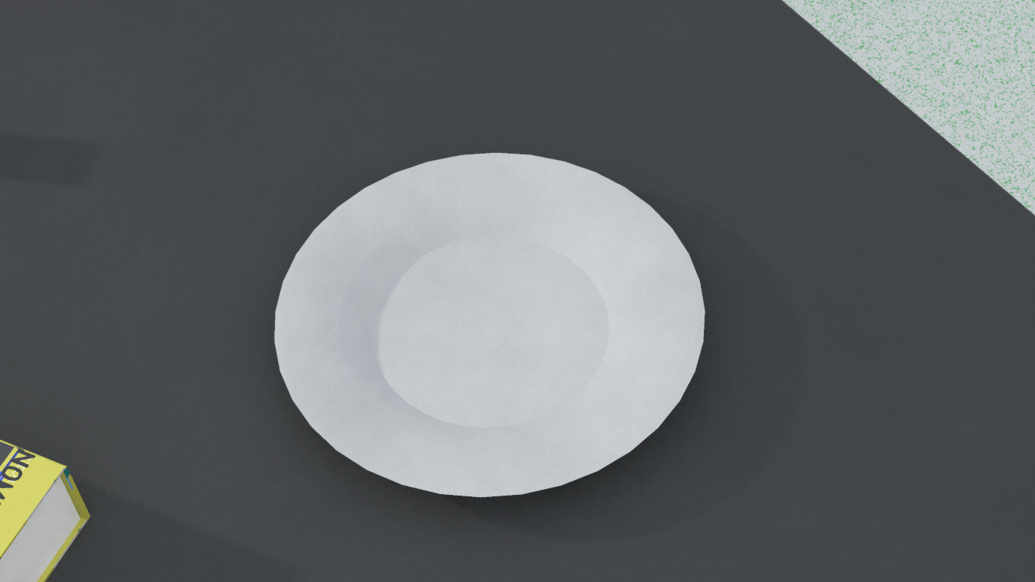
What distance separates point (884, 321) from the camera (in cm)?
58.1

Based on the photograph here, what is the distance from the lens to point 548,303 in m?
0.586

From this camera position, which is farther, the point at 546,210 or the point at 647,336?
the point at 546,210

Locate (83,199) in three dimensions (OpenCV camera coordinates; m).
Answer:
(-0.168, -0.035, 0.629)

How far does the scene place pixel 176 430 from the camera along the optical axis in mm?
562

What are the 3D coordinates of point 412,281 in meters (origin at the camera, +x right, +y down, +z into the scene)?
(-0.038, -0.004, 0.594)

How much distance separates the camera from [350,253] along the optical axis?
0.594 m

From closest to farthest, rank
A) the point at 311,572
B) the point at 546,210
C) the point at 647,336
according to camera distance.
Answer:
1. the point at 311,572
2. the point at 647,336
3. the point at 546,210

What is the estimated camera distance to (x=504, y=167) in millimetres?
615

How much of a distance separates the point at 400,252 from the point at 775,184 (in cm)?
14.6

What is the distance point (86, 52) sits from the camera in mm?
680

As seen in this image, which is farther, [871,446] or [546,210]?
[546,210]

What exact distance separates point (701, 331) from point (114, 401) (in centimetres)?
20.7

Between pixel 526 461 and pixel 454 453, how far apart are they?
0.024 meters

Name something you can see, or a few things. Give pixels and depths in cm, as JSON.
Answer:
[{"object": "plate", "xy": [489, 324], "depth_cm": 58.1}]

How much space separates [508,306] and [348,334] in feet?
0.191

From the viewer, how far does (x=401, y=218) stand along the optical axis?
1.981ft

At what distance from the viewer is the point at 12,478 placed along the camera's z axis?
1.686 feet
